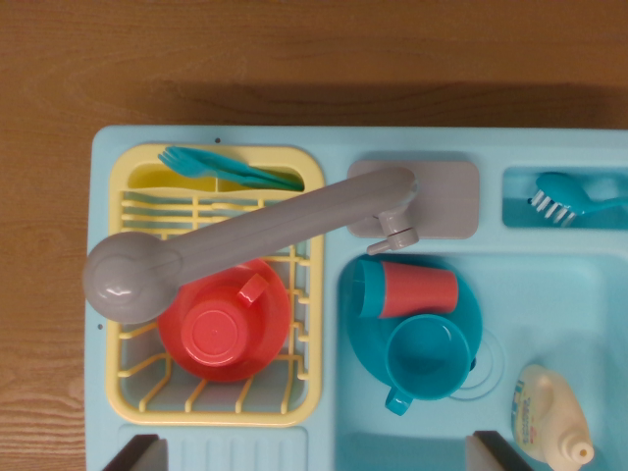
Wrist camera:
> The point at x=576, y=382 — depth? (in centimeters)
45 centimeters
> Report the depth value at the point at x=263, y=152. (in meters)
0.39 meters
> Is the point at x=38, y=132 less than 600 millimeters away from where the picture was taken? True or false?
True
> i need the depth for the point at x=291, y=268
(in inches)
17 inches
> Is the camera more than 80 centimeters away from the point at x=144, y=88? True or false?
False
